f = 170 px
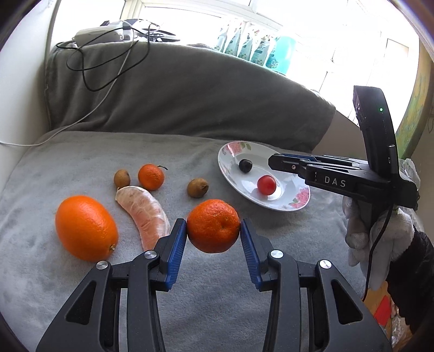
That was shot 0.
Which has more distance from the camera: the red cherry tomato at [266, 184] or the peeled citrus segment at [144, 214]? The red cherry tomato
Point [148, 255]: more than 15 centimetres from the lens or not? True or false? False
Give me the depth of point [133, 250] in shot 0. Approximately 15.2 centimetres
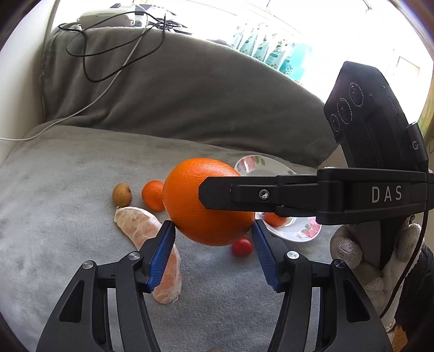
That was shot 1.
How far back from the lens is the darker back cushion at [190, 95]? Approximately 27.9 centimetres
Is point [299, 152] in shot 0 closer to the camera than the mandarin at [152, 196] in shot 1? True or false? False
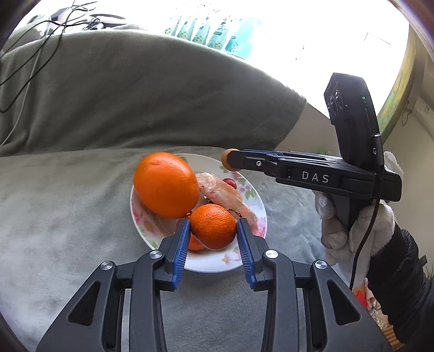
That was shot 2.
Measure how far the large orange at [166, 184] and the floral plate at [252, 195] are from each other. Approximately 14.4 centimetres
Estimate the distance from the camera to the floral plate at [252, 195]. Approximately 24.9 centimetres
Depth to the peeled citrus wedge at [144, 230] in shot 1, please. Approximately 15.0 centimetres
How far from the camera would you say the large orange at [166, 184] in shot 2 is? Approximately 15.1 centimetres
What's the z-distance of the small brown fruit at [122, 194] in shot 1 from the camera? Approximately 16.6 centimetres
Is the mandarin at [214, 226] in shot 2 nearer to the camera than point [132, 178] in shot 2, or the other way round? The mandarin at [214, 226] in shot 2
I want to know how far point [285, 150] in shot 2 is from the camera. Approximately 53.0 centimetres
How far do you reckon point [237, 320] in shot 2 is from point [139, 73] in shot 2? Approximately 35.2 centimetres
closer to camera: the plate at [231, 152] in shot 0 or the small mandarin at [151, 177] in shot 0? The small mandarin
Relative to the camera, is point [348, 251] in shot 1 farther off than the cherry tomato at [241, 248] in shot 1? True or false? False
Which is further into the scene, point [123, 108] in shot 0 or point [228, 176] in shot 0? Point [123, 108] in shot 0
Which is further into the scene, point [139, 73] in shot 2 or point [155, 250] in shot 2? Point [139, 73] in shot 2
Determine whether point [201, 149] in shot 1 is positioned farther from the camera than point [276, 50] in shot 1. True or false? False
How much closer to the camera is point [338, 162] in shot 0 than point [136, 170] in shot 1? 5.8 centimetres
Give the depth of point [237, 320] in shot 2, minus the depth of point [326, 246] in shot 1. -10.5 centimetres
